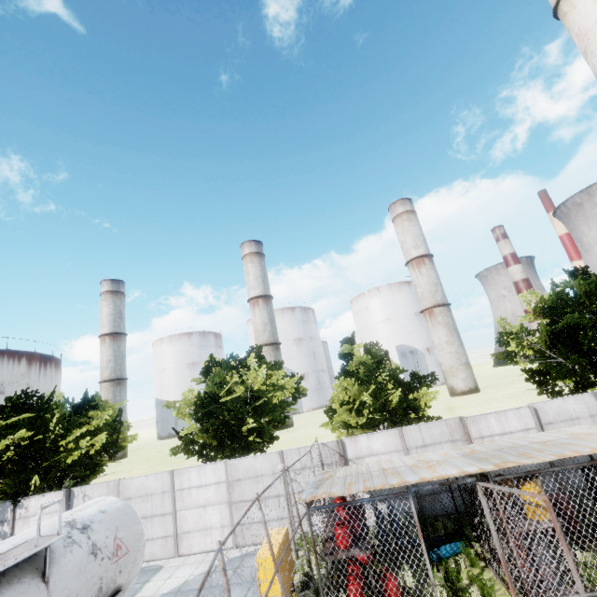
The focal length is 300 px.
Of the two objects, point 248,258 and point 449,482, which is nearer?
point 449,482

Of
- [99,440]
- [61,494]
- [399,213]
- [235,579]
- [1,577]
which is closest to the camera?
[1,577]

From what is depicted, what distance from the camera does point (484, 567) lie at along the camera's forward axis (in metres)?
9.34

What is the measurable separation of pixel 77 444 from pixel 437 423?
19.9m

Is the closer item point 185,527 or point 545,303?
point 185,527

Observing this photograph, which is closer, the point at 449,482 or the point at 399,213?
the point at 449,482

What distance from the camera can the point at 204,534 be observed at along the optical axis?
14.2 metres

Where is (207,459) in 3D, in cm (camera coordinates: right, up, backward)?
(-572, -1012, -1878)

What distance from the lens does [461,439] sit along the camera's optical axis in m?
13.6

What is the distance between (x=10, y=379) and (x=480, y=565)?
4068 inches

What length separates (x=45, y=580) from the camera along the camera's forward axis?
7.03 metres

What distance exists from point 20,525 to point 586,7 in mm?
40787

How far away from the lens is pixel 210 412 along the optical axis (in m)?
18.8

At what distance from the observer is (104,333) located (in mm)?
70375

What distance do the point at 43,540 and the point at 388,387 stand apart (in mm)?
14253

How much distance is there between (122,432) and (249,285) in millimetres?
48724

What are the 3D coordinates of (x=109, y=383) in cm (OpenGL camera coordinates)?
(-4264, -1927, -6738)

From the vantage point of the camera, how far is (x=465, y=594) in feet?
26.1

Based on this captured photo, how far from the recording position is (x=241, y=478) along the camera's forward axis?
47.7ft

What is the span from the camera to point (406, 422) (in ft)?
49.7

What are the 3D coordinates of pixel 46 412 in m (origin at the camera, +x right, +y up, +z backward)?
(-14.61, -6.62, -17.28)

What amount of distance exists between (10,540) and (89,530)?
1738 millimetres

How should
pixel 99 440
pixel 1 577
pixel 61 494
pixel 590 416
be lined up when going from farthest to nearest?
pixel 99 440 > pixel 61 494 > pixel 590 416 > pixel 1 577
